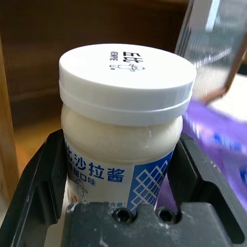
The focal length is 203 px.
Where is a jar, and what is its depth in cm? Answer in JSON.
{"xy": [125, 118], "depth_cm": 6.1}
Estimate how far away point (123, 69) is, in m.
0.068
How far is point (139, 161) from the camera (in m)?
0.071
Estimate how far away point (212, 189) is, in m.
0.067
